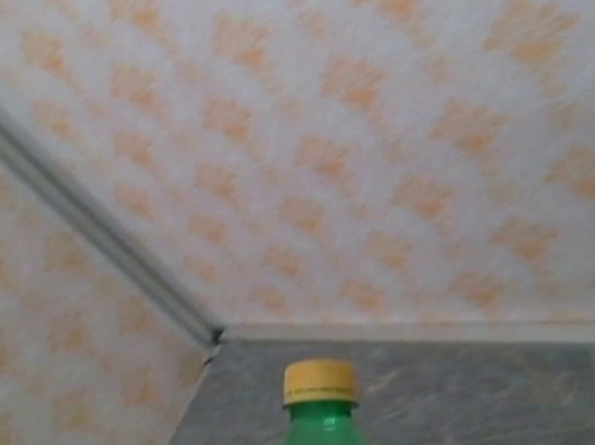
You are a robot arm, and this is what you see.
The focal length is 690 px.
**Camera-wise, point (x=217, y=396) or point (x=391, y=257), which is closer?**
Point (x=391, y=257)

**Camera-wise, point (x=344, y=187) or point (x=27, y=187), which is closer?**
Point (x=344, y=187)

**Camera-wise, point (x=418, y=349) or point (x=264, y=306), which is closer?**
Point (x=418, y=349)

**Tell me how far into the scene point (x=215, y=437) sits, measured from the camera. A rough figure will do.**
78cm

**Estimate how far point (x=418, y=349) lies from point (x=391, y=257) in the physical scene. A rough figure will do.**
10cm

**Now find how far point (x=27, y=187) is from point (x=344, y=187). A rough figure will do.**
39cm

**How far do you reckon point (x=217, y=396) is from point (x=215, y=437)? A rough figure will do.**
6cm

